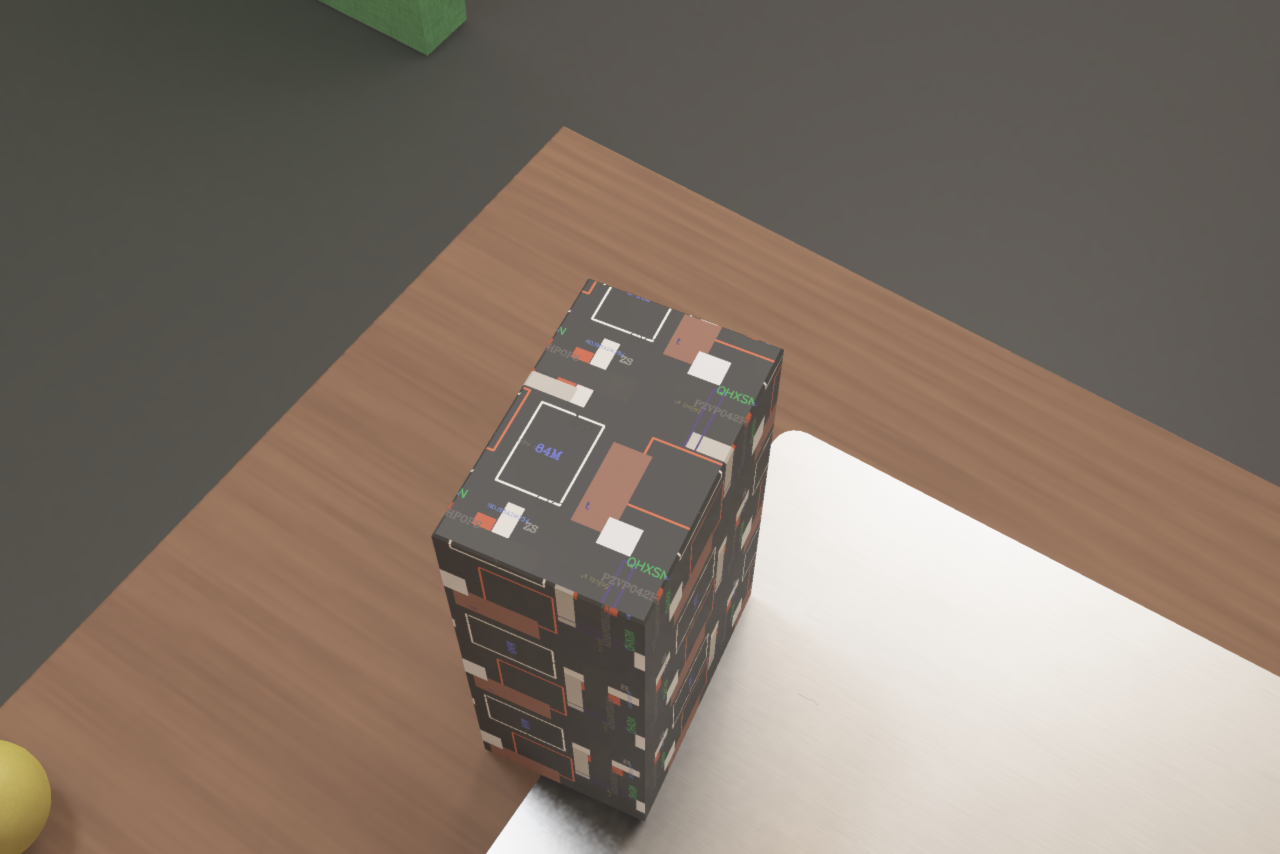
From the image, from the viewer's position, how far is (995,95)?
159.9 centimetres

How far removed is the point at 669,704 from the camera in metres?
0.474

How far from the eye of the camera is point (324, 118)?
158.3cm

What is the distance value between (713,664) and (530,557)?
163 millimetres

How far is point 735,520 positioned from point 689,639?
0.040 meters

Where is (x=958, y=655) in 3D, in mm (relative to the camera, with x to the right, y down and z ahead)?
(119, 86, 554)

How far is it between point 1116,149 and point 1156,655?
3.654 ft

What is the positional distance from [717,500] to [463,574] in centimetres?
7.4

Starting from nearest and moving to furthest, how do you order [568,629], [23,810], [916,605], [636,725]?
[568,629]
[636,725]
[23,810]
[916,605]

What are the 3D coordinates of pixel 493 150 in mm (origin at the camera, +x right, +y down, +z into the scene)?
(-154, -291, 1557)

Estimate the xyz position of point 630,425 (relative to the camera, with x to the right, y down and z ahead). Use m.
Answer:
(-0.003, 0.000, 0.418)

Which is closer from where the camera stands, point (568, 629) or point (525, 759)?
point (568, 629)

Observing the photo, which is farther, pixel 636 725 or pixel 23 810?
pixel 23 810

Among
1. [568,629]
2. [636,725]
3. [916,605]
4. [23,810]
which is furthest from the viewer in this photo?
[916,605]

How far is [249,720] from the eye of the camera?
0.542 meters

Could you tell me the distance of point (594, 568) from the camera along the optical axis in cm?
39.3

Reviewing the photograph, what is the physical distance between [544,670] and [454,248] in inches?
10.73

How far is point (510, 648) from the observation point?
44.1 centimetres

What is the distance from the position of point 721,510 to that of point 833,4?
4.454 ft

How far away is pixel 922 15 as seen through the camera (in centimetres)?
166.7

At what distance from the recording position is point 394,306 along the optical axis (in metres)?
0.645

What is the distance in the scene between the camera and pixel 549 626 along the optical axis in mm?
414
